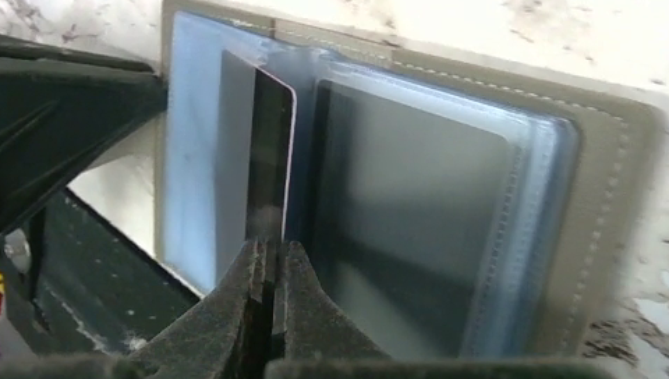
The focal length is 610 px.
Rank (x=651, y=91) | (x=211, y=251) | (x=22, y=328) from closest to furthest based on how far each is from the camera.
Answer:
(x=651, y=91)
(x=211, y=251)
(x=22, y=328)

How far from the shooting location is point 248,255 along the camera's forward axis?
12.9cm

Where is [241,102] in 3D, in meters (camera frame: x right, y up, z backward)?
(-0.027, 0.025, -0.171)

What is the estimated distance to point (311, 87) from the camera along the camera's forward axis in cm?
16.1

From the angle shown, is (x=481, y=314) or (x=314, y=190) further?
(x=314, y=190)

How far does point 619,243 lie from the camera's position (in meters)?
0.13

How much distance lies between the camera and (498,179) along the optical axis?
127mm

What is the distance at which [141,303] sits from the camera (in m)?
0.27

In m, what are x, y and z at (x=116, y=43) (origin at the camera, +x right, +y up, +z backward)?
(-0.087, 0.058, -0.235)

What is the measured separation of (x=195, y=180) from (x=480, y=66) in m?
0.10

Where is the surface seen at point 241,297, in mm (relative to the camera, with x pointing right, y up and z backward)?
(-16, -18, -103)

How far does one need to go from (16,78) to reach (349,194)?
0.360ft

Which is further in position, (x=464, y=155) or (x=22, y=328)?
(x=22, y=328)

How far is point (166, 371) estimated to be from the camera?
0.236 feet

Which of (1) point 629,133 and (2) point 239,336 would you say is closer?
(2) point 239,336

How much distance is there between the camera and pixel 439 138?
137 mm

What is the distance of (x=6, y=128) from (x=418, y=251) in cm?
13.6

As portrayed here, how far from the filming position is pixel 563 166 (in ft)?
0.40

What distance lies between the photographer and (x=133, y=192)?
0.823 ft

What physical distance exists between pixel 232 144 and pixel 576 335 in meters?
0.10

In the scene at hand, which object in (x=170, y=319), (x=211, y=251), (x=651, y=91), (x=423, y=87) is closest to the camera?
(x=651, y=91)
